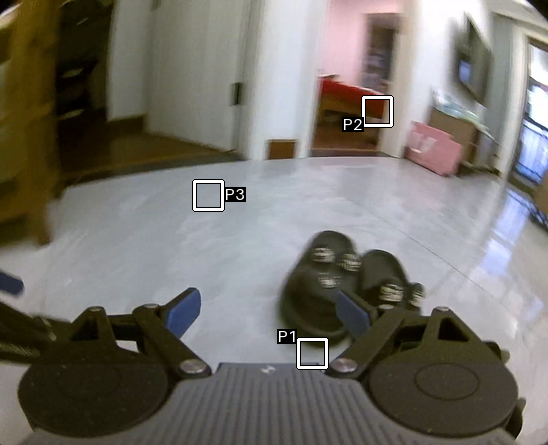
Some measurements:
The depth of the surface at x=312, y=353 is 31.0 centimetres.
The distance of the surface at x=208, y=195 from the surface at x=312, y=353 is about 50.4 centimetres.
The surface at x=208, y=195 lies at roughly 68.0 centimetres from the camera.
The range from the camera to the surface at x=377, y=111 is 259.7 centimetres.
